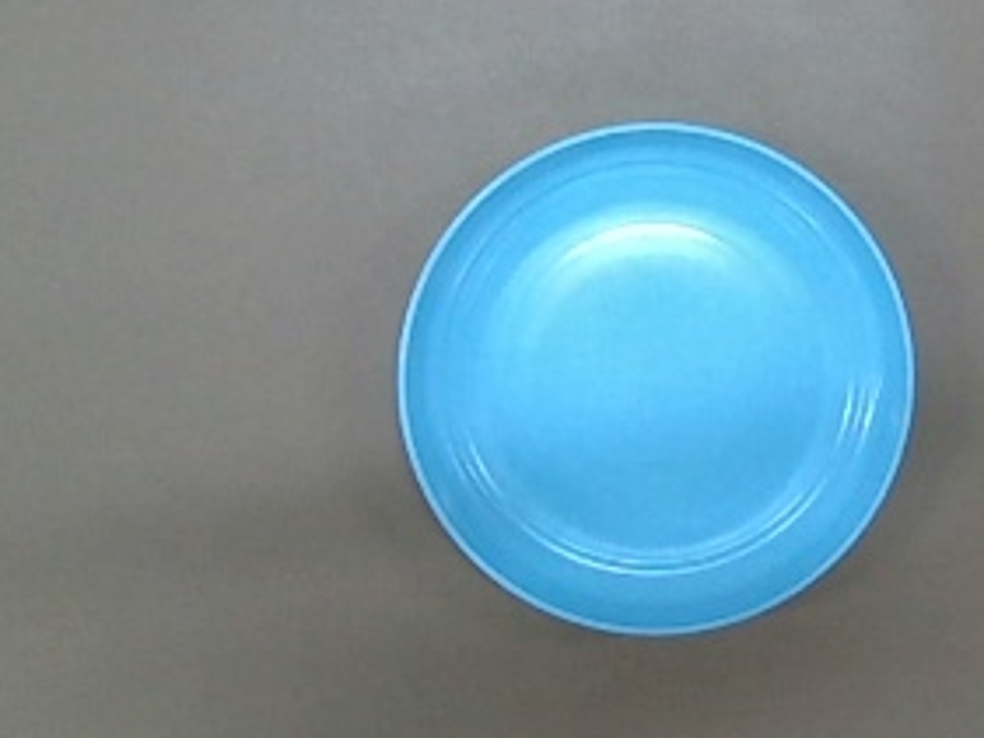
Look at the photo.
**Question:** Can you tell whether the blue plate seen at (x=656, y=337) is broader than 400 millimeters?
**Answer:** No

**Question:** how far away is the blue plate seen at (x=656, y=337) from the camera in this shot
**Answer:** Estimated at 538 millimeters.

